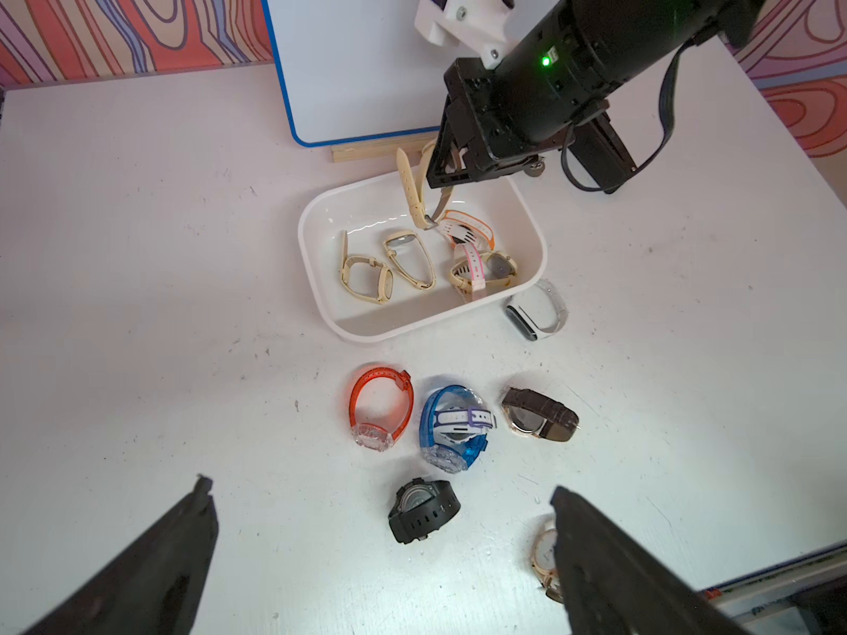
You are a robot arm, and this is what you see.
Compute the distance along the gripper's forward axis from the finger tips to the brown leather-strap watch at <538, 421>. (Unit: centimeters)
Approx. 20.6 centimeters
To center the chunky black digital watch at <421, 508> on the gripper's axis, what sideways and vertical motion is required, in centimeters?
3.4 centimeters to the right / 17.3 centimeters down
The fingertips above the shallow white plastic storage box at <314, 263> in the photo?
No
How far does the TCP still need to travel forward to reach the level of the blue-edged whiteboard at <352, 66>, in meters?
Approx. 0.376 meters
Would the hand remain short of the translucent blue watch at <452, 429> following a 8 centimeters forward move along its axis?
Yes
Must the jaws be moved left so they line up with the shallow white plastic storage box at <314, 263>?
Yes
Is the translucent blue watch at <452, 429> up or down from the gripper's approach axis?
Down
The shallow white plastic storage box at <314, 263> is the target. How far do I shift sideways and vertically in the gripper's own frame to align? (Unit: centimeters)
6.9 centimeters to the left / 4.1 centimeters down
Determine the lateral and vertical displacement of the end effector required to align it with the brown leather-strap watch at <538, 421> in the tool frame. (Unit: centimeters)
15.8 centimeters to the right / 16.1 centimeters down
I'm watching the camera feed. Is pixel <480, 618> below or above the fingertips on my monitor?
Below
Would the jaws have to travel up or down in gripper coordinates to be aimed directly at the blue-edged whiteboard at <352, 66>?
Up
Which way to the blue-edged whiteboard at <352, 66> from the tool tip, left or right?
Left
